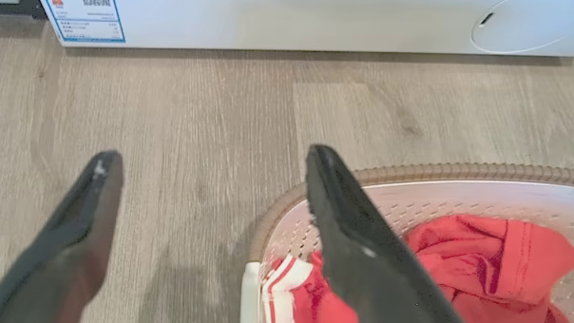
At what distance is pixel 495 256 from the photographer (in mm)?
390

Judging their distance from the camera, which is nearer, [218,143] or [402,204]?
[402,204]

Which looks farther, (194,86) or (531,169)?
(194,86)

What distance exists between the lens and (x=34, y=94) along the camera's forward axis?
47.8 cm

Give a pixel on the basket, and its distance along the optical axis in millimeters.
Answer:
[572, 202], 365 millimeters

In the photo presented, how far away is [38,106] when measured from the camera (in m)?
0.473

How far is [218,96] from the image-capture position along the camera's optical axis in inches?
19.94

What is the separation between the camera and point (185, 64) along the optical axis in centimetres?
51.5

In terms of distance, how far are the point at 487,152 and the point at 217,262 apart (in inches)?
12.18

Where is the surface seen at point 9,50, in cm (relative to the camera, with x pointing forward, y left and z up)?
(49.3, 32.0, 12.6)

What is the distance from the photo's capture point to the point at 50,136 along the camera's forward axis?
0.463m

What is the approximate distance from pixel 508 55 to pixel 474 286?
32.4cm

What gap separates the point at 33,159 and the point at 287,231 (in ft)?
0.939

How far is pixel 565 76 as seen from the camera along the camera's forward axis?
0.586 m

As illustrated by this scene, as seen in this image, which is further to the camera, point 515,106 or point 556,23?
point 515,106

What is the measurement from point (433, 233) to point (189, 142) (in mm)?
244

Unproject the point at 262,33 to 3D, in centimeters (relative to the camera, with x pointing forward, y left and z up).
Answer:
(47.5, 2.5, 13.3)

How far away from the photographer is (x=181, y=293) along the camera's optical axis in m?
0.423
